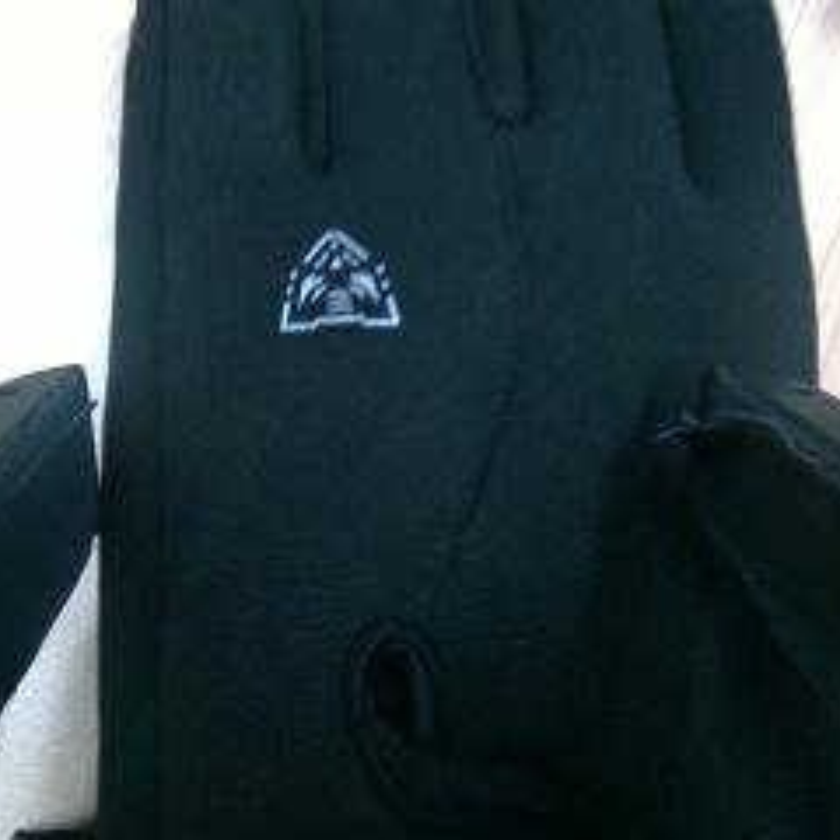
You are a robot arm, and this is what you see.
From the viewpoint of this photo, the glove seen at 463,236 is 5 inches away.
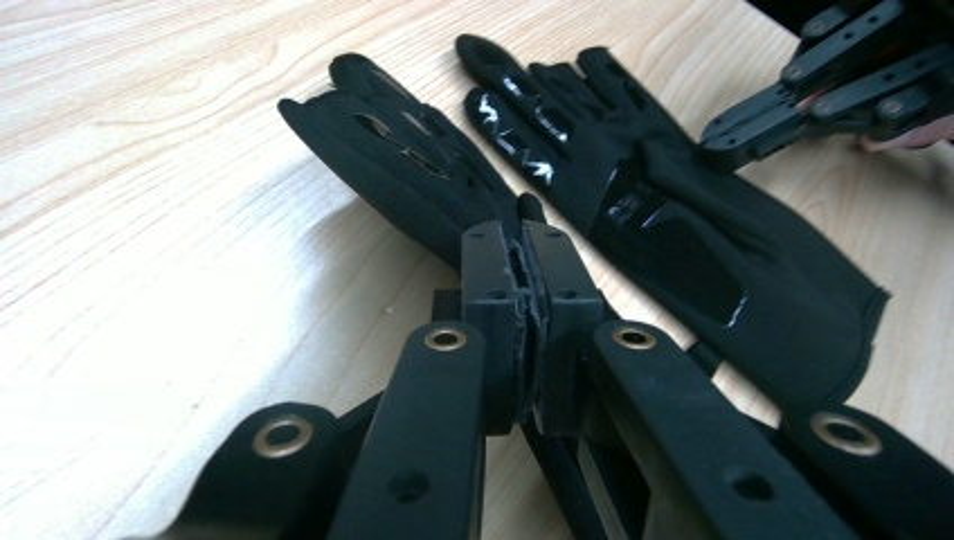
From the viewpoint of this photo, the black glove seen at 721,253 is 8 inches away.
